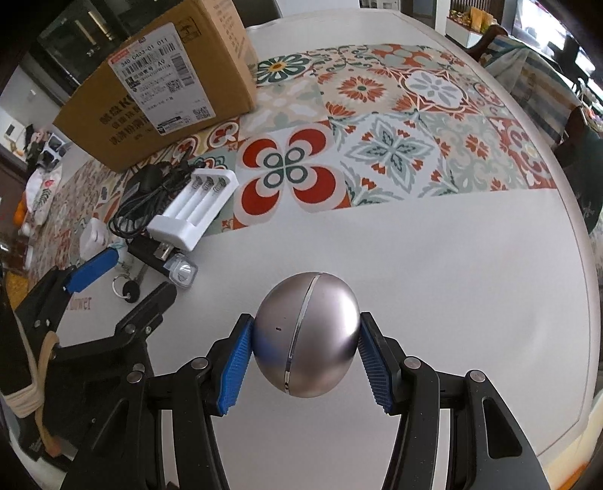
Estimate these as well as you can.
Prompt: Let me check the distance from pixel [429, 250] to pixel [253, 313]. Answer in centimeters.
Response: 12.9 cm

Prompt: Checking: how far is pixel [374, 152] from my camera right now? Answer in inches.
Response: 6.7 in

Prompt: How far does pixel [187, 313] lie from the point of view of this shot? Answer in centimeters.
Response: 16.6 cm

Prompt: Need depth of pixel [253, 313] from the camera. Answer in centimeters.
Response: 15.5 cm

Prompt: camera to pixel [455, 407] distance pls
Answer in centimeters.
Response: 5.8 cm

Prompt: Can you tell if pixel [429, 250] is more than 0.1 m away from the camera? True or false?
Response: True

